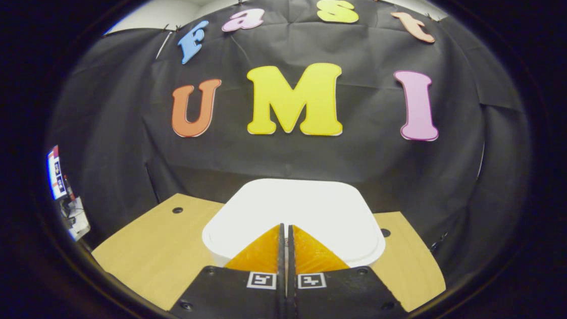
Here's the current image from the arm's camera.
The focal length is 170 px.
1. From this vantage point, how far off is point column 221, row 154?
63.4 centimetres
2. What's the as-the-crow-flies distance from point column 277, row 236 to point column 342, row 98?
51.8 centimetres
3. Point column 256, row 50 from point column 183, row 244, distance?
87.2 centimetres
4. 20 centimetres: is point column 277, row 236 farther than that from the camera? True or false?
false
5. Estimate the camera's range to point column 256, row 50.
51.3 centimetres
